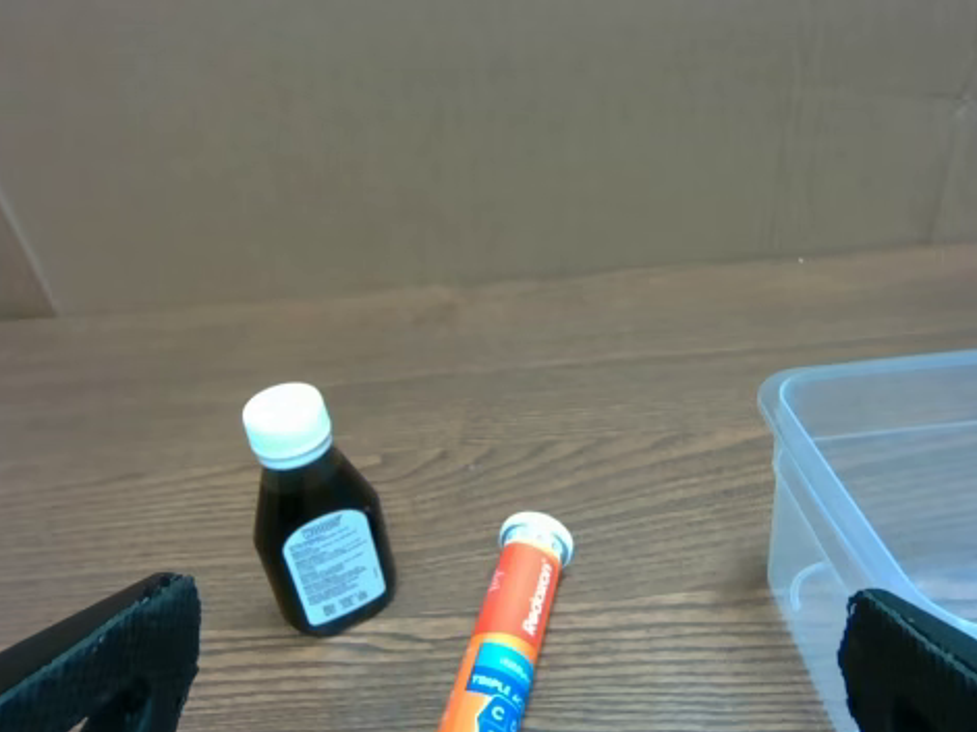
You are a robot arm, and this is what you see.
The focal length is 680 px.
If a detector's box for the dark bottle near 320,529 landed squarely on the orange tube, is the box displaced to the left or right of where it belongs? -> Right.
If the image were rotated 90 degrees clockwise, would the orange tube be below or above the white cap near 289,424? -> Below.
